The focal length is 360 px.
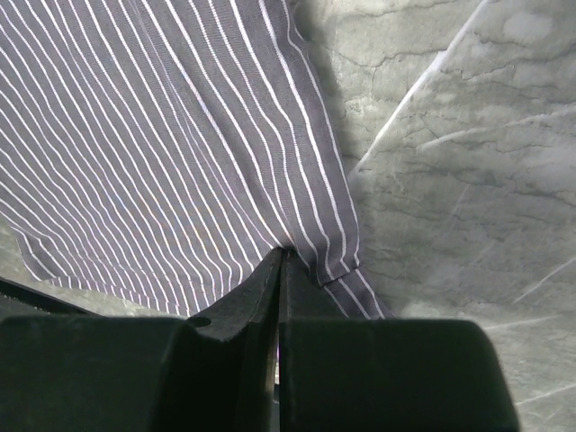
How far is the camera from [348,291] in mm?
149

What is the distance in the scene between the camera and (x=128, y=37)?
0.389 feet

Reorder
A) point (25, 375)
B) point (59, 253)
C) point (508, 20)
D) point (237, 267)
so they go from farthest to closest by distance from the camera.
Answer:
point (59, 253)
point (237, 267)
point (508, 20)
point (25, 375)

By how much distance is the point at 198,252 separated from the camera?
0.17m

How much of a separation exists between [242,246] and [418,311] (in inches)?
3.19

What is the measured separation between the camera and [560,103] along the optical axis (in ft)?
0.30

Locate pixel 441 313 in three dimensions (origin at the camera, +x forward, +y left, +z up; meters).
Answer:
(0.145, -0.060, -0.041)

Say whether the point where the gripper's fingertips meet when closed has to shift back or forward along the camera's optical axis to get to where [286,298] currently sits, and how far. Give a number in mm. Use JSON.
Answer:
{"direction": "back", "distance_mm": 58}

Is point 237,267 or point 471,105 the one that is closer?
point 471,105

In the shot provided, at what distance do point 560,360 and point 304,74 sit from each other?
14.8cm

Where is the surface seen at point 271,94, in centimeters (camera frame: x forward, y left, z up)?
(11.4, 0.8, 3.9)

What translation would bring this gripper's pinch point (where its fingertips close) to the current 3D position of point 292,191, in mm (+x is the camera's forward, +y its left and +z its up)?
(-17, -5, 27)

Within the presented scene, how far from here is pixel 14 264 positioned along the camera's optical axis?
23.7 cm

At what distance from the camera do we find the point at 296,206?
135 millimetres

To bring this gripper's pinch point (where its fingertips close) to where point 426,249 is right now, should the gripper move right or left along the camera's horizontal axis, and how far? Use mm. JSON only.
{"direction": "right", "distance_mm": 54}

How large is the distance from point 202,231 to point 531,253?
129mm

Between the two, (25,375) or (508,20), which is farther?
(508,20)

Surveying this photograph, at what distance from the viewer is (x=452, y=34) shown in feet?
0.30

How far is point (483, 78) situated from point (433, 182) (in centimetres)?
3.4

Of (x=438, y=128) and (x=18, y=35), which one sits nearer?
(x=438, y=128)

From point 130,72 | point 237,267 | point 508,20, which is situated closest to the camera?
point 508,20

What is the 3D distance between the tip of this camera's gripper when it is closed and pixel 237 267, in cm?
3.0

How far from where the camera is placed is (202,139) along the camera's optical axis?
0.13 meters

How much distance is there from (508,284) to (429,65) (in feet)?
0.28

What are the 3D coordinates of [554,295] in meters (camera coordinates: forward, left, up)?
(0.124, -0.092, -0.029)

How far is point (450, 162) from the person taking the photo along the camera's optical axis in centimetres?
11.0

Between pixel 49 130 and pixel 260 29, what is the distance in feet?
0.37
